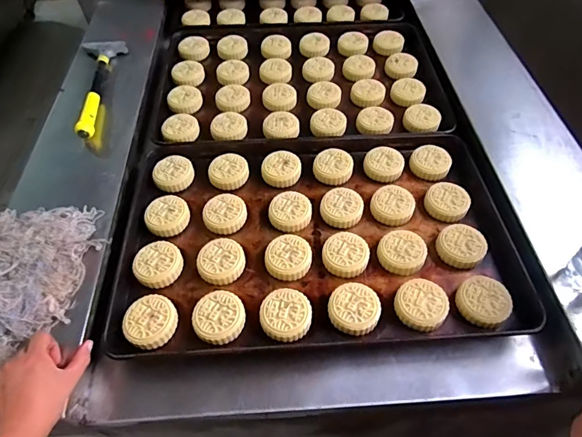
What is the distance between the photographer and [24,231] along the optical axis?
580 mm

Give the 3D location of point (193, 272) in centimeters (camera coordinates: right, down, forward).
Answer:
(-15.2, 8.4, 63.1)

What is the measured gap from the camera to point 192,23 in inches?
41.32

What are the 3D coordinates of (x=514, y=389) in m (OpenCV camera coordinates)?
(0.302, 0.231, 0.549)

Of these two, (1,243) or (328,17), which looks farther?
(328,17)

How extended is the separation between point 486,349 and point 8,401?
602 mm

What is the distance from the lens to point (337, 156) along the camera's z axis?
29.27 inches

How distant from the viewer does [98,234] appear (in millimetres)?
632

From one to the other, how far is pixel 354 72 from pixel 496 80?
0.302 meters

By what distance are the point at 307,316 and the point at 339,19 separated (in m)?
0.840

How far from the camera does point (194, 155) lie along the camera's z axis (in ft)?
2.493

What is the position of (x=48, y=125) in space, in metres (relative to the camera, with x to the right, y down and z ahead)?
(-0.478, -0.183, 0.799)

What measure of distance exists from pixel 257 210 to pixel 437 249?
30.5 centimetres

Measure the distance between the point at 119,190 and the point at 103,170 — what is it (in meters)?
0.071

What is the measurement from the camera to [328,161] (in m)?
0.735

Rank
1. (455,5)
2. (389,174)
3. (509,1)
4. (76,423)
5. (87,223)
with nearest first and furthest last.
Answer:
1. (76,423)
2. (87,223)
3. (389,174)
4. (455,5)
5. (509,1)

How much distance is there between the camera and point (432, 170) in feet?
2.384

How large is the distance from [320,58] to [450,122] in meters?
0.326

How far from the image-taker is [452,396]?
21.14 inches

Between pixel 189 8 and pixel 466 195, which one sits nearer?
pixel 466 195

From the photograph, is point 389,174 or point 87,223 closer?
point 87,223

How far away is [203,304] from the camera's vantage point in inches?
22.33

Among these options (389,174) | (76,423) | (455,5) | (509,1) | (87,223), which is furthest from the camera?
(509,1)
